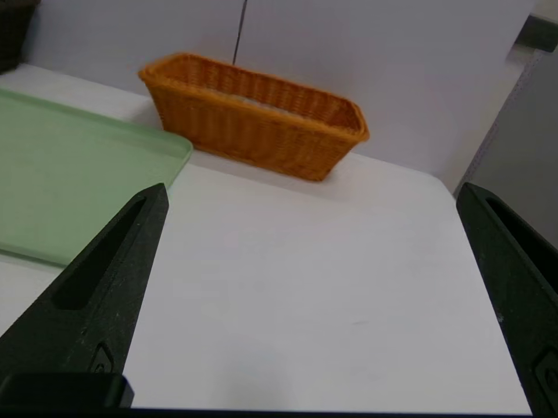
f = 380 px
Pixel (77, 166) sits 38.2 cm from the camera.
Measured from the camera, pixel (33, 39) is 60.3 cm away.
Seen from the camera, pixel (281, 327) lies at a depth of 27.6 cm.
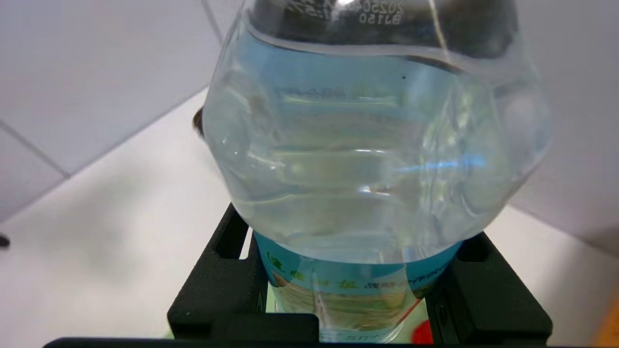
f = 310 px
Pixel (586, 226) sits 32.3 cm from the camera.
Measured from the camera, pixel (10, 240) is 53.5 cm away.
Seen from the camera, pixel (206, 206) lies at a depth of 49.5 cm.
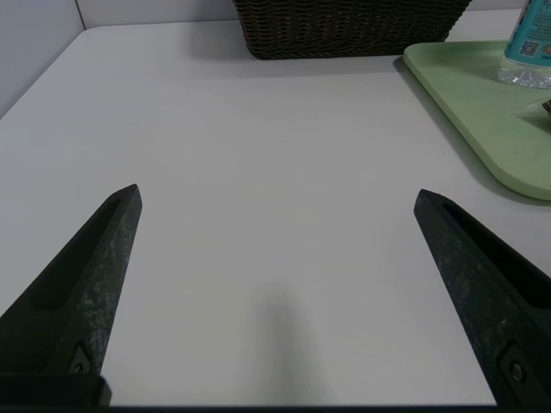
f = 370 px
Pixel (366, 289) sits 20.9 cm from the camera.
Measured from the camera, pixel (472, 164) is 29.2 cm away.
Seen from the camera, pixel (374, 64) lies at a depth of 43.1 cm.
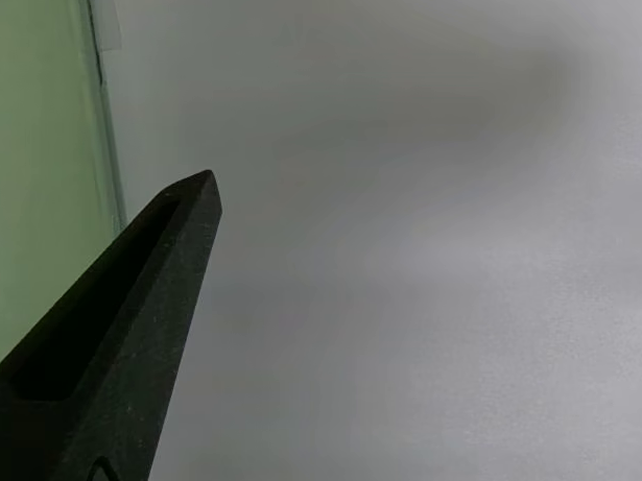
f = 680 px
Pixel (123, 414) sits 8.3 cm from the camera.
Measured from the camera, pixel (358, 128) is 20.9 cm away.
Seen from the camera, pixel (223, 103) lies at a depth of 21.6 cm.
